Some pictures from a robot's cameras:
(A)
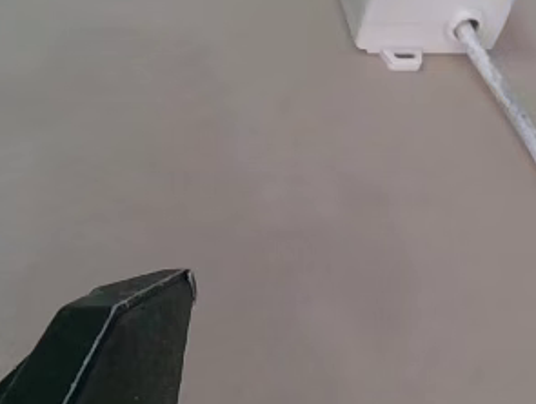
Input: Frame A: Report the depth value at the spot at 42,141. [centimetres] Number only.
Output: 24.1
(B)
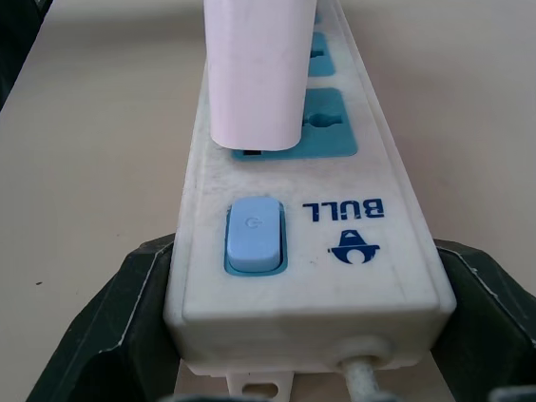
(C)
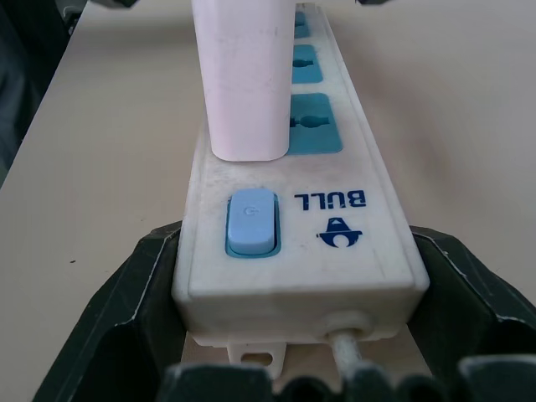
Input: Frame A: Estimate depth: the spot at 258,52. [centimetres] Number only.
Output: 28.4
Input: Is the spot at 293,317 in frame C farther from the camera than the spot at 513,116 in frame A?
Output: Nope
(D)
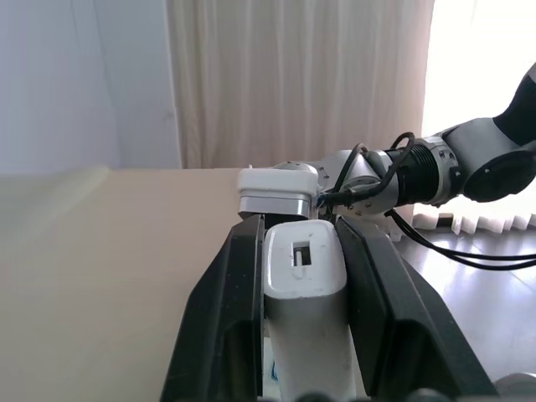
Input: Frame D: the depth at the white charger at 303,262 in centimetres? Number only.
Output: 8.5
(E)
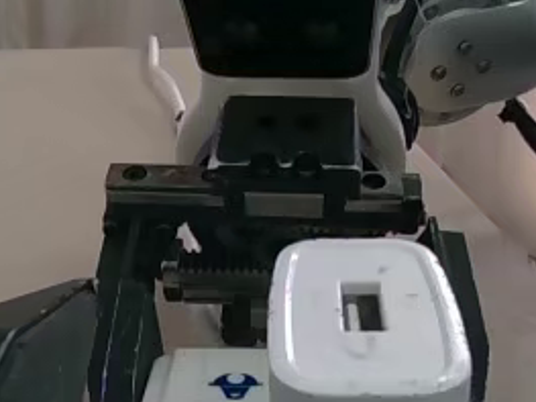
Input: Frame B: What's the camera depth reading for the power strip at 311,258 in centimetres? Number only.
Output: 7.4
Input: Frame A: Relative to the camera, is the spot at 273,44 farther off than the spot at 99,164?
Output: Yep
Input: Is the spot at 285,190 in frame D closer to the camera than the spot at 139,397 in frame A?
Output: Nope
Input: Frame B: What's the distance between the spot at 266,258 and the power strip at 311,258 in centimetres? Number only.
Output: 0.9
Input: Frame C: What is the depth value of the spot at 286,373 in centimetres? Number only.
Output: 9.6
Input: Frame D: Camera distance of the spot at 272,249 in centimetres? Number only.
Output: 8.8
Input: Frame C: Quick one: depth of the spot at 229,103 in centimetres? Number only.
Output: 8.1
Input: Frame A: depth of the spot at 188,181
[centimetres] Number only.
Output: 24.1
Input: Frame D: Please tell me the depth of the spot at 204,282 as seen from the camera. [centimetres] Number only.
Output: 7.1
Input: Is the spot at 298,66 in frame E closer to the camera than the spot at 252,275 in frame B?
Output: Nope
